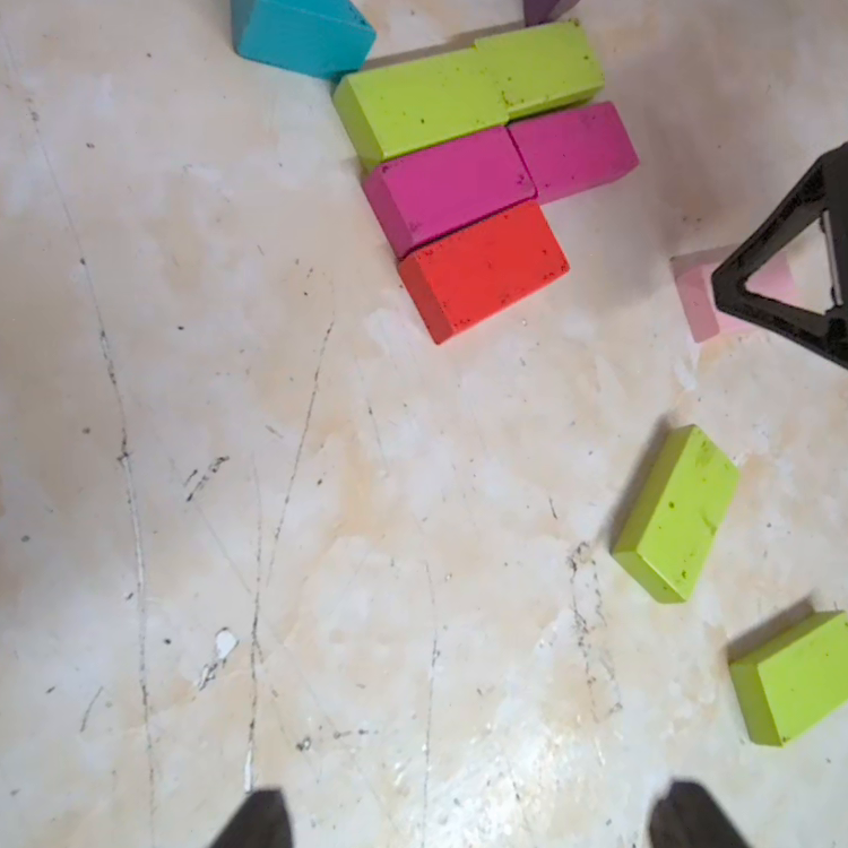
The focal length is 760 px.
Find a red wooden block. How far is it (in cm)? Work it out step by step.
Pixel: (494, 260)
Opposite edges: (464, 230), (504, 308)
Apparent size = sqrt((504 - 464)**2 + (308 - 230)**2) = 88 px
True size ~ 3.0 cm
Distance from the camera = focal length * true size / apparent size = 760 * 3.0 / 88 = 25.9 cm
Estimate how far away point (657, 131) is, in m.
0.356
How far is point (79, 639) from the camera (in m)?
0.197
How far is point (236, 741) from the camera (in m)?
0.210
